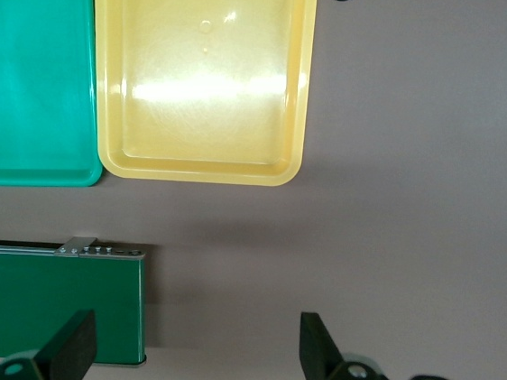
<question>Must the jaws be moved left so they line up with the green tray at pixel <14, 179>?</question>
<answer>Yes.</answer>
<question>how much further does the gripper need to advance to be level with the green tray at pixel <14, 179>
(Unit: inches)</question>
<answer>12.3 in more.</answer>
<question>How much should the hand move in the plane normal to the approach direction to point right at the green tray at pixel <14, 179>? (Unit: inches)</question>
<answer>Move the gripper 10.6 in left and 1.7 in up.</answer>
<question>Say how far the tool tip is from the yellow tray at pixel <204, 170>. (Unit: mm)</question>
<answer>About 314 mm.</answer>
